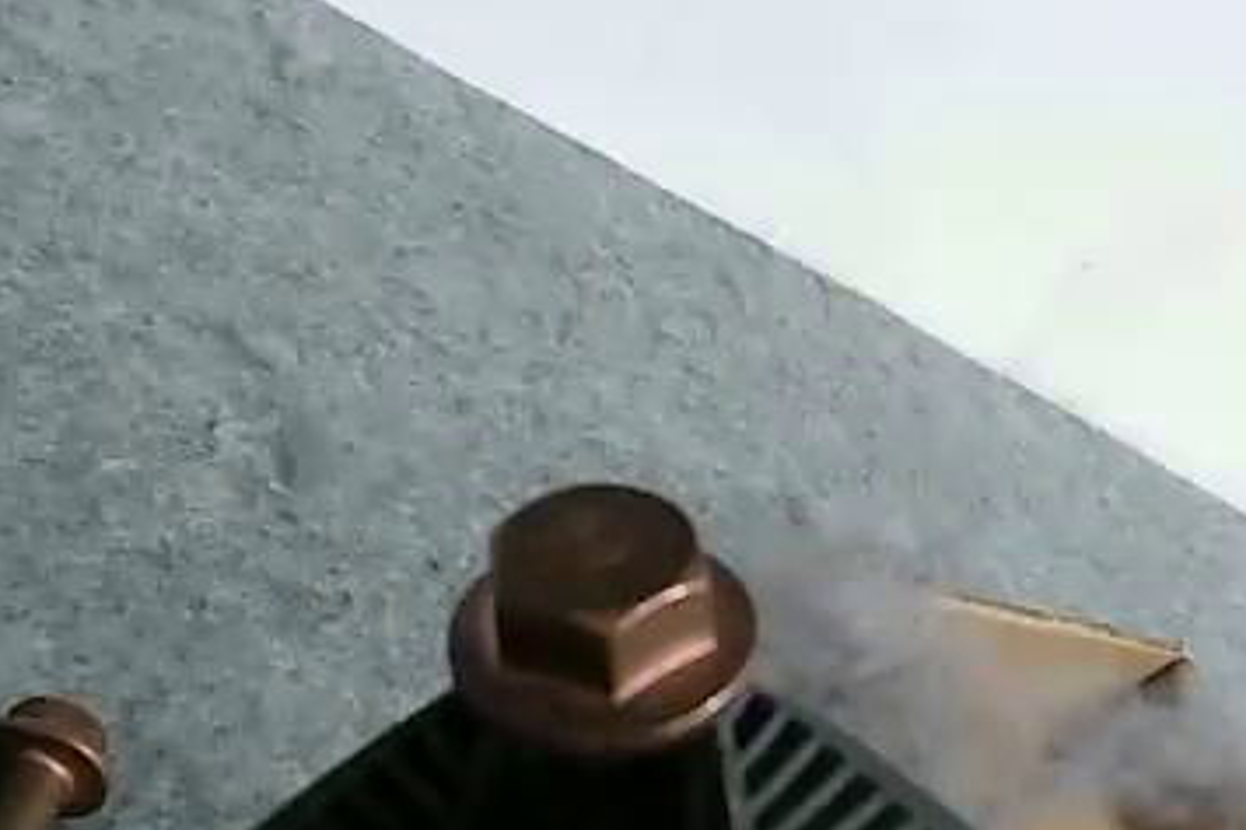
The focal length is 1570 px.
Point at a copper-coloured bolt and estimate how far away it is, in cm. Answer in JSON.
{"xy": [603, 642], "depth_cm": 10.6}
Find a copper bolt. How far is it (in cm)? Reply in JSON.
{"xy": [50, 747], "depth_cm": 20.4}
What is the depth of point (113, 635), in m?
0.229
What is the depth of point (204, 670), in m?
0.235
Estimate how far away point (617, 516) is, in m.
0.114
